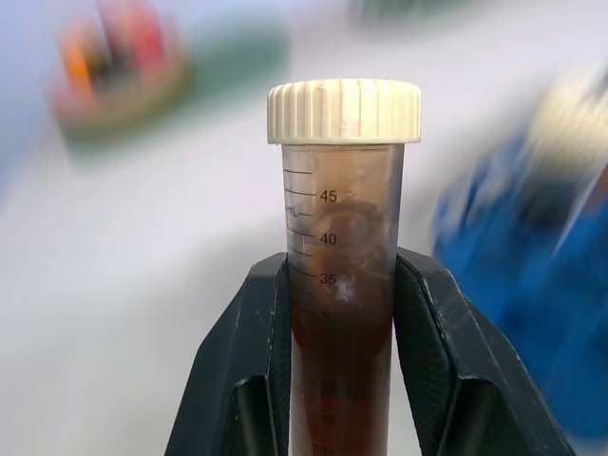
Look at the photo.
What distance is there between point [94, 74] and the brown-filled test tube at [341, 284]?
Answer:
Roughly 523 millimeters
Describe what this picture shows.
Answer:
A dark two-fingered gripper holds a capped plastic tube of brown liquid above a blurry pale surface, with blurred colourful objects in the background.
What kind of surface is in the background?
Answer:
It is a pale, whitish surface that is out of focus.
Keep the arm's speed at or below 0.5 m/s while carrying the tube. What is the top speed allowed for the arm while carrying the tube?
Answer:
0.5 m/s
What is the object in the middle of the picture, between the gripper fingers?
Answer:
It is a clear plastic tube with a cream ribbed cap and brown contents.
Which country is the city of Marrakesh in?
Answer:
Marrakesh is in Morocco.
how far is it point [324, 293] to point [78, 82]
Answer:
Roughly 555 millimeters
How far from point [351, 414] is point [374, 164]?
Answer:
Roughly 59 millimeters
